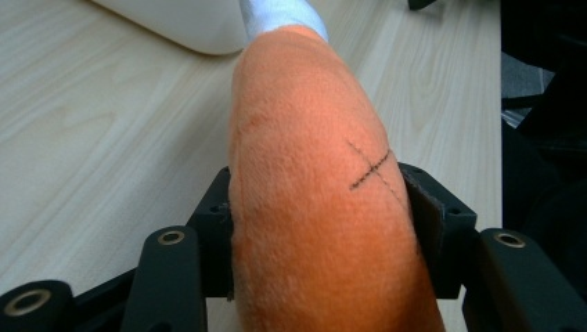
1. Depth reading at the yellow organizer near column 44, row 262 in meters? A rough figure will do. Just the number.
can't see any yellow organizer
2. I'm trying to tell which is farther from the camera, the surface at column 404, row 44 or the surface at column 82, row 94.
surface at column 404, row 44
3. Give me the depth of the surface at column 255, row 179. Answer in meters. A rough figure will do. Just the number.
0.07
